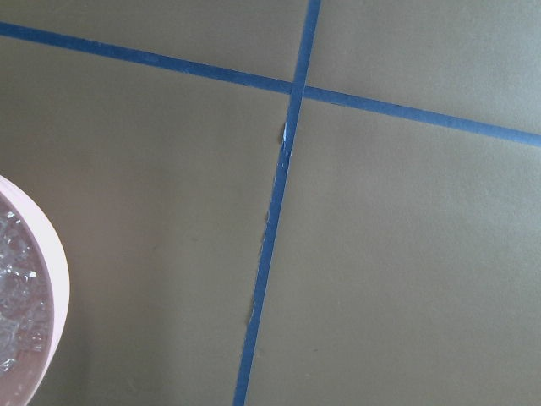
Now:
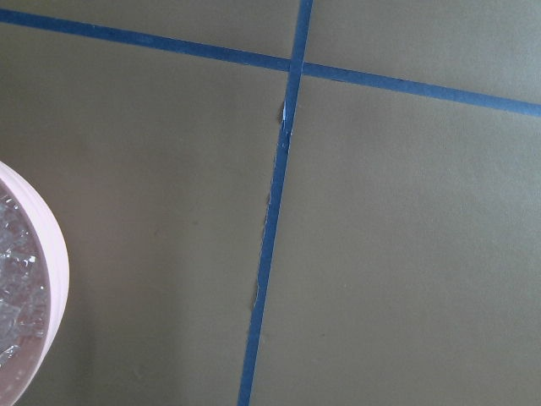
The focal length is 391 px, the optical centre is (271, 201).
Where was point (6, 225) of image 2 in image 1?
[8, 241]
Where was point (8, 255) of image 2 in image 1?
[8, 270]
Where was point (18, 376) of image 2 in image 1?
[17, 392]
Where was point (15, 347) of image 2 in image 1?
[12, 360]
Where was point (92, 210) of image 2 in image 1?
[92, 224]
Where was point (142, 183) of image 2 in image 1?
[143, 198]
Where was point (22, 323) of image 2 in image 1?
[20, 337]
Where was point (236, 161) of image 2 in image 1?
[236, 179]
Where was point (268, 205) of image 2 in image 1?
[266, 224]
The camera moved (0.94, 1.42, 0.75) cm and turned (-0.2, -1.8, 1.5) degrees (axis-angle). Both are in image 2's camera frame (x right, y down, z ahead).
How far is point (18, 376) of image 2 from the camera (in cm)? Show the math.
Match in image 1: (17, 392)
Lens distortion: small
Corrected for the turn = (17, 392) rotated by (0.2, 1.8, -1.5) degrees = (39, 393)
Disparity in x = 39 - 18 = 21 px
Pixels from centre = 39 - 271 = -232 px
Depth = (focal length * move right - pixels from centre * move ahead) / disparity = (391 * 0.94 - (-232) * 0.75) / 21 = (367.54 - (-174)) / 21 = 541.54 / 21 = 25.8 cm
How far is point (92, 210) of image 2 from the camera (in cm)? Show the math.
Match in image 1: (92, 224)
Lens distortion: small
Corrected for the turn = (92, 224) rotated by (0.2, 1.8, -1.5) degrees = (107, 227)
Disparity in y = 227 - 210 = 17 px
Pixels from centre = 227 - 201 = 26 px
Depth = (focal length * move down - pixels from centre * move ahead) / disparity = (391 * 1.42 - 26 * 0.75) / 17 = (555.22 - 19.5) / 17 = 535.72 / 17 = 31.5 cm
